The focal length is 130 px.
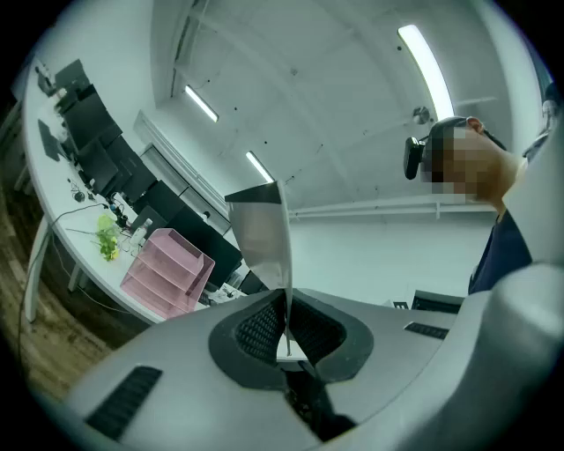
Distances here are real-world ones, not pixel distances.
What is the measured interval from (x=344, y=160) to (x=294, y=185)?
1.457 metres

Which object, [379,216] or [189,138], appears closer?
[379,216]

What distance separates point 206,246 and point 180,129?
12.093ft

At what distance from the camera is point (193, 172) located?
2784 millimetres

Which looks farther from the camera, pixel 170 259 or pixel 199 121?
pixel 199 121

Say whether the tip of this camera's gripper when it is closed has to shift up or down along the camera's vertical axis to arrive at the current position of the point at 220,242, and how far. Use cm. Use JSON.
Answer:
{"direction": "down", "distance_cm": 6.8}

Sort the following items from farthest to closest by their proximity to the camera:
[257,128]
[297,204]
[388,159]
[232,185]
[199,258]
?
[297,204] > [232,185] > [257,128] > [388,159] > [199,258]

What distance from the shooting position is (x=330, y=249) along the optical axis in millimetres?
2436

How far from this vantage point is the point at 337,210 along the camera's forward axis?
250.7 centimetres

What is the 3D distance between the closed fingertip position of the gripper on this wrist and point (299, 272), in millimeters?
2594

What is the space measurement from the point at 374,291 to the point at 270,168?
3.377 metres

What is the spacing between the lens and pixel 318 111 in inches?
65.00

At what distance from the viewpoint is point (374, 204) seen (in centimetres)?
188.4

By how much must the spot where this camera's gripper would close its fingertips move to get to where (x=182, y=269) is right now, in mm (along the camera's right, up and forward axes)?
(-383, -116, 306)

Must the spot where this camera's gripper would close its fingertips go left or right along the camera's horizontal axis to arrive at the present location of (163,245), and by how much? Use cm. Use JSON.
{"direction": "left", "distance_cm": 53.8}

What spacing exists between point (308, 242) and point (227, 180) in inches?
104.46

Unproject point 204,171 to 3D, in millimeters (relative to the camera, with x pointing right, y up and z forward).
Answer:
(-2008, 1368, 2961)

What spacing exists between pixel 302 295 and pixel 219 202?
3.687m

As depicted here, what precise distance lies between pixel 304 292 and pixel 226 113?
366.2cm

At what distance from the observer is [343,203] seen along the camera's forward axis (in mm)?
2398

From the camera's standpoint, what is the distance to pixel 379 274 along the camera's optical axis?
5.211ft

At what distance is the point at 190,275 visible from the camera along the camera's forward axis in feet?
1.415

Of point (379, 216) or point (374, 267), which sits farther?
point (379, 216)

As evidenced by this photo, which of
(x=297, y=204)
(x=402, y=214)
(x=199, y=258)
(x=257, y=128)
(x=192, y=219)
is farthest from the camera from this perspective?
(x=297, y=204)

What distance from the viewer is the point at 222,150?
3.155 metres

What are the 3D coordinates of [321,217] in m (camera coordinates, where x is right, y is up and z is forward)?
(0.957, 0.197, 3.256)

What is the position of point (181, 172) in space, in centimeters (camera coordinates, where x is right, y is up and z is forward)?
(-253.9, 131.9, 271.3)
